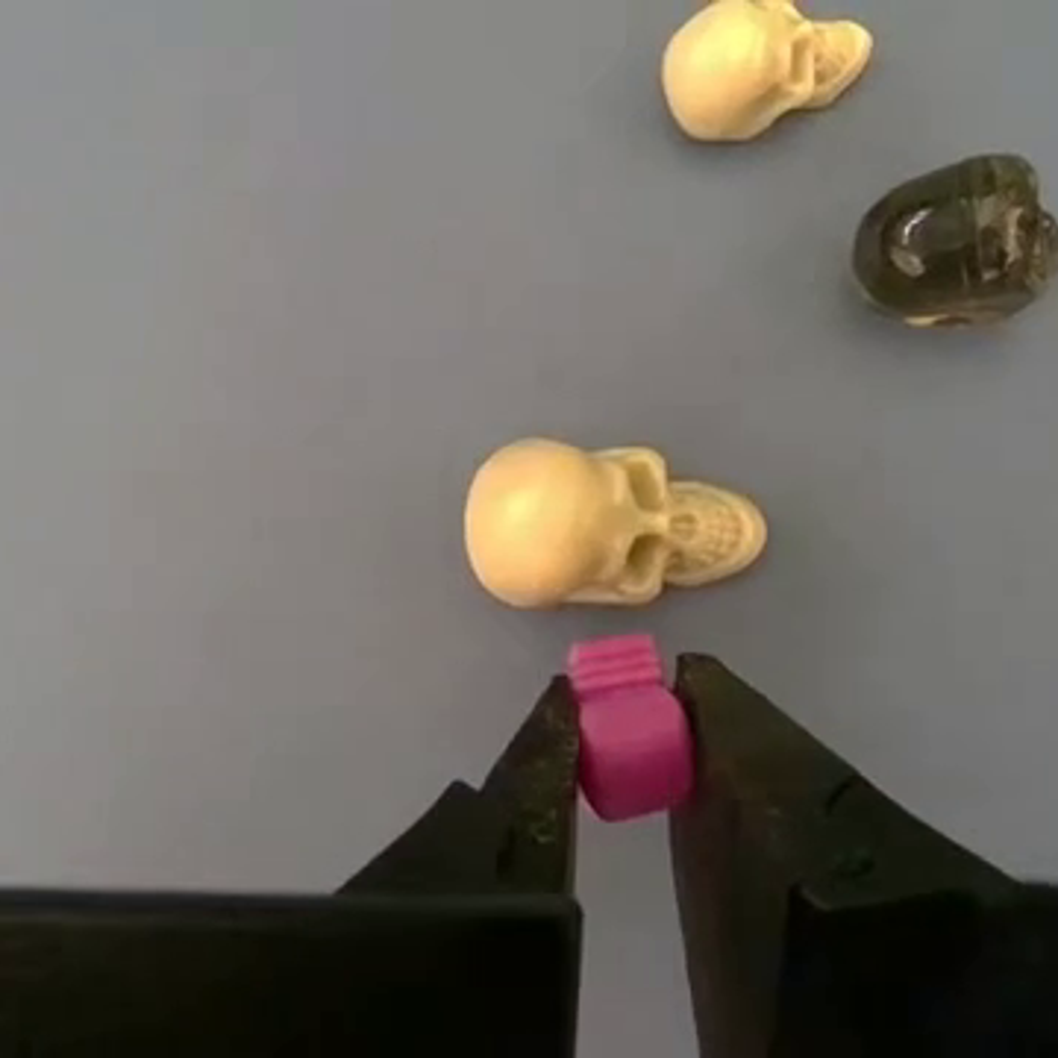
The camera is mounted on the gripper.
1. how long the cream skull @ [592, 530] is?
3.5 centimeters
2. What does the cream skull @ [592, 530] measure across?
1.7 centimeters
